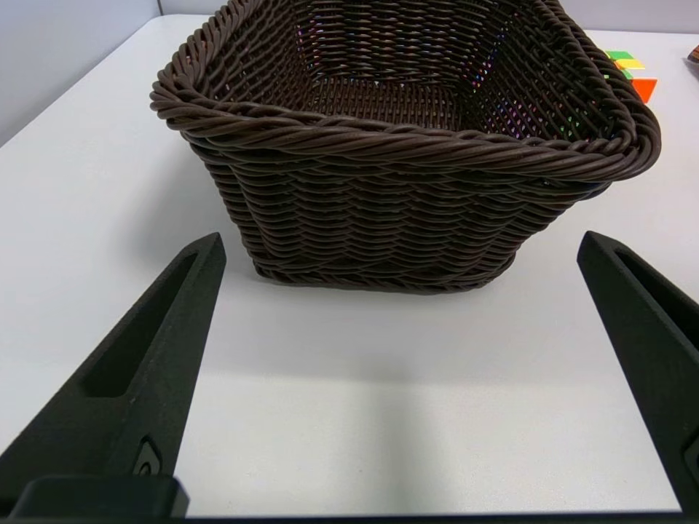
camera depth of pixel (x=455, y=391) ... 20 centimeters
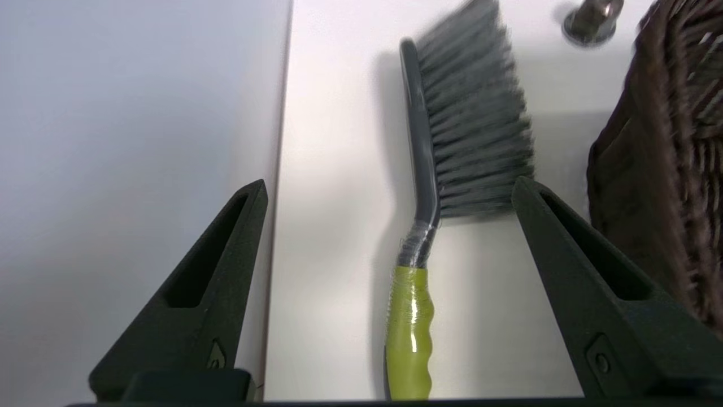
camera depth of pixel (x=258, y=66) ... 32 centimeters
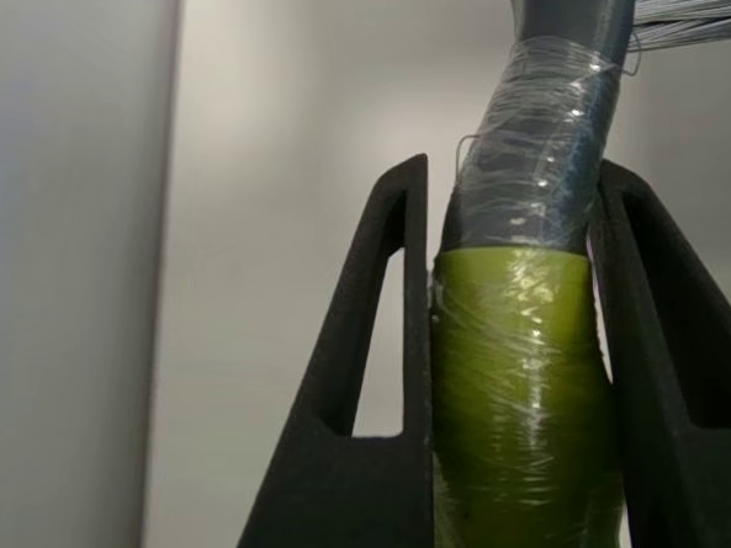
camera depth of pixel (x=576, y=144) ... 9 centimeters
